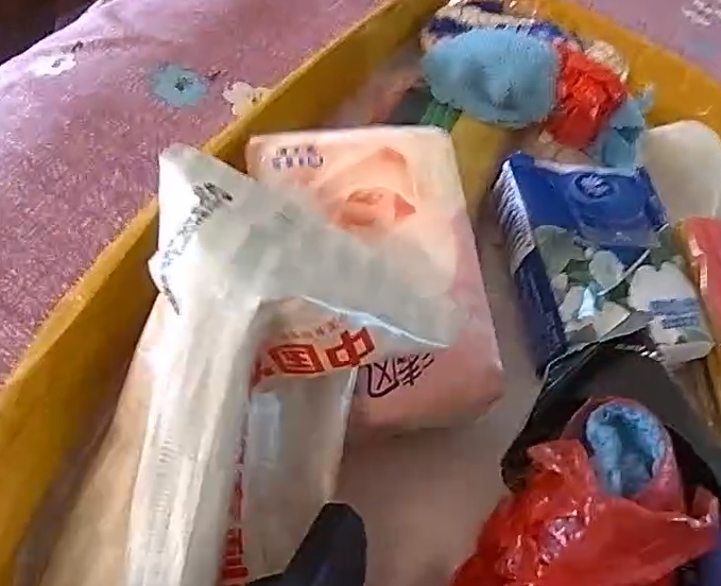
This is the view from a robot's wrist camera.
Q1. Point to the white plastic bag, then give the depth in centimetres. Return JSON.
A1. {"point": [218, 396], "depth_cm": 9.8}

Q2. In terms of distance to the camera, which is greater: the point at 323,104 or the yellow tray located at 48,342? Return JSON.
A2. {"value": "point at 323,104"}

